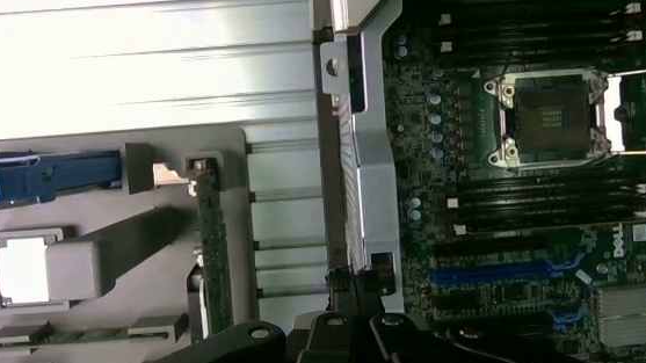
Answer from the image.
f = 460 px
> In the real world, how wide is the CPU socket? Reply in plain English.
It's about 81 millimetres across.
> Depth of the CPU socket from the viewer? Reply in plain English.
352 millimetres from the camera.
